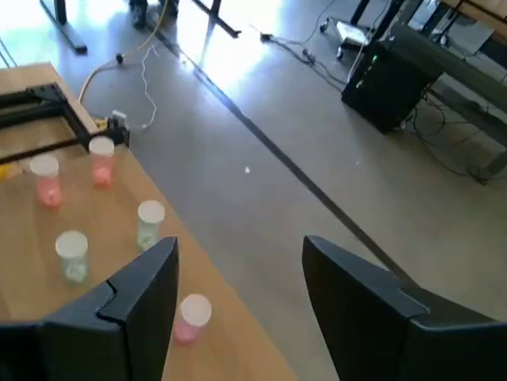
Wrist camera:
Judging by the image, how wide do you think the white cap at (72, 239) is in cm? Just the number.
2.6
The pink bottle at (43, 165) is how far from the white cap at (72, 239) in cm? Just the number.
9.4
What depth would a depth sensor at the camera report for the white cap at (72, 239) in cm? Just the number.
30.0
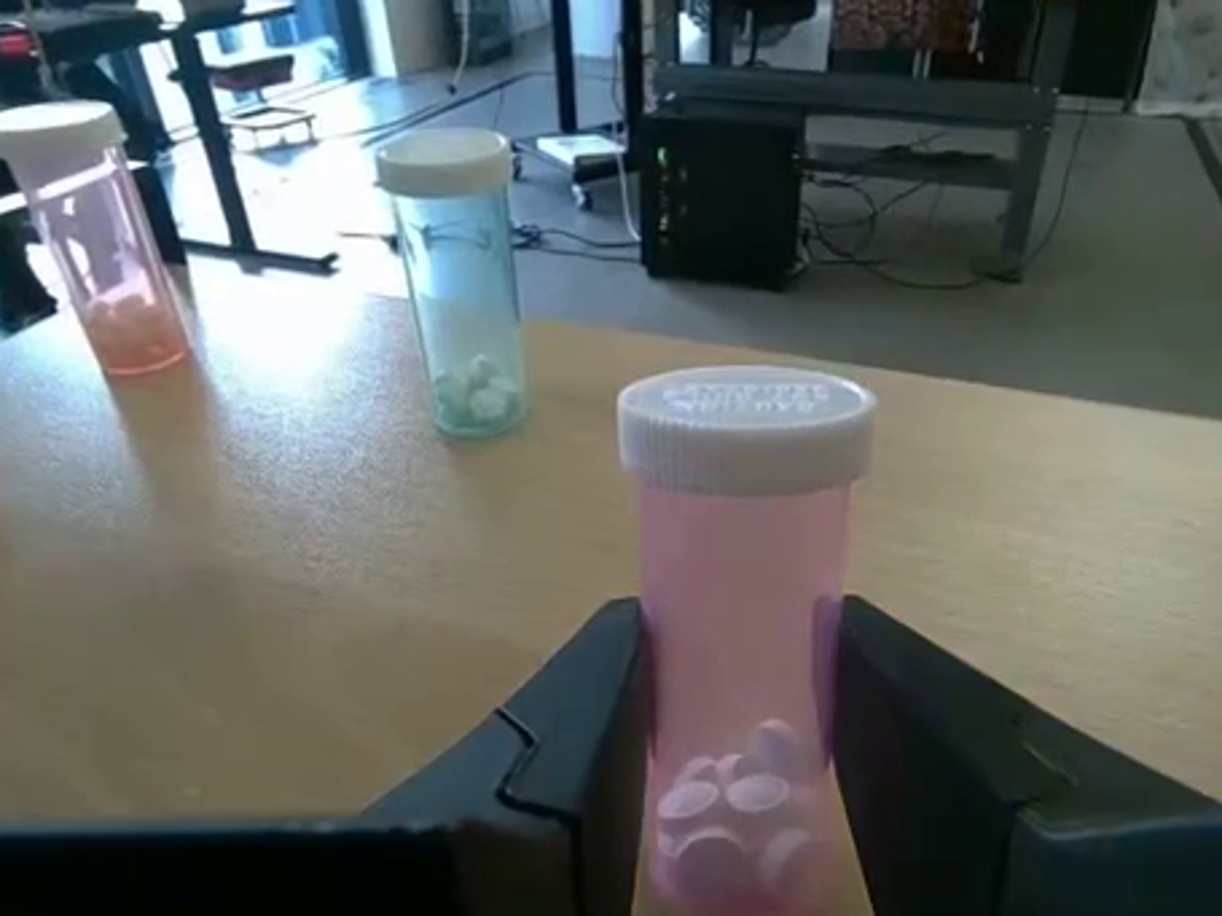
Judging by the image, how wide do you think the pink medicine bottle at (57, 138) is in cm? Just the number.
2.3
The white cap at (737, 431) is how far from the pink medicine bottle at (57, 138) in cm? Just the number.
19.6
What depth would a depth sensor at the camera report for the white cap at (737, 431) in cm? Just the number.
8.2
